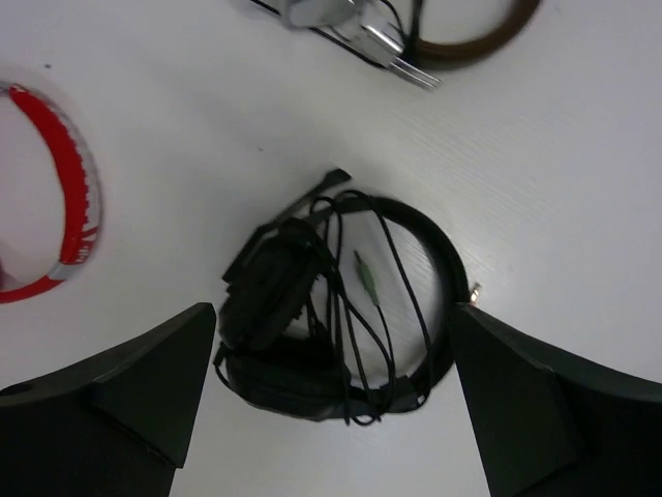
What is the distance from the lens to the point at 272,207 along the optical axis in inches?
12.58

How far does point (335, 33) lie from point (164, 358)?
269 mm

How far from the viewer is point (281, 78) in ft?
1.002

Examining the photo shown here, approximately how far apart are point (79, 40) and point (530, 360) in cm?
37.4

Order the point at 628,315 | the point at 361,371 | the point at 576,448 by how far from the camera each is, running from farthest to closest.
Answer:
1. the point at 628,315
2. the point at 361,371
3. the point at 576,448

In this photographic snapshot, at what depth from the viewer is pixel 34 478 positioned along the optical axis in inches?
2.45

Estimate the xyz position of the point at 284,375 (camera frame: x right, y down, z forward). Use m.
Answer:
(-0.035, 0.080, 0.267)

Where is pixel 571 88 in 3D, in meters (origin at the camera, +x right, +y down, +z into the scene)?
(0.173, -0.122, 0.298)

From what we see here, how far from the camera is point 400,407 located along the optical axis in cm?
29.8

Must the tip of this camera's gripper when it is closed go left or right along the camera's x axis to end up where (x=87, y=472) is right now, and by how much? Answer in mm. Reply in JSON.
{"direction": "left", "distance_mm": 43}

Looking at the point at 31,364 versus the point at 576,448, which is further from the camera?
the point at 31,364

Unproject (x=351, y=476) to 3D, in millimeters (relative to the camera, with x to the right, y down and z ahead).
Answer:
(11, 194, 351)

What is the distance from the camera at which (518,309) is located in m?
0.323

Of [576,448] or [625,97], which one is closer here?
[576,448]

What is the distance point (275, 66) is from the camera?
0.999 feet

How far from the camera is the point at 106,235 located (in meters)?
0.329

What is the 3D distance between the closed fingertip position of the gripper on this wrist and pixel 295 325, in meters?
0.189

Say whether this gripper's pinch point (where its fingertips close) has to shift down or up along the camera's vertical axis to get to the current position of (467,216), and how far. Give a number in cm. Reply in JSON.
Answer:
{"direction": "up", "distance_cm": 5.0}

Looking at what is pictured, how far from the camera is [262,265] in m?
0.263

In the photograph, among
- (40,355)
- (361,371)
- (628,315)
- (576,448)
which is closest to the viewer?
(576,448)

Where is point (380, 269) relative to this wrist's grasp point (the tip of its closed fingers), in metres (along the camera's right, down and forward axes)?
(0.036, -0.009, 0.174)

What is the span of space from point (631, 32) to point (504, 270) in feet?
0.634

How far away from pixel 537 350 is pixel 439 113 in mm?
245

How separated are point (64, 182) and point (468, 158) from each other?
0.991 ft

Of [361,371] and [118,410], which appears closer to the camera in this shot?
[118,410]

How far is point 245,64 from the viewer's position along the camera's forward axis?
0.305 meters

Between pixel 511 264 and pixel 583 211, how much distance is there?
67 mm
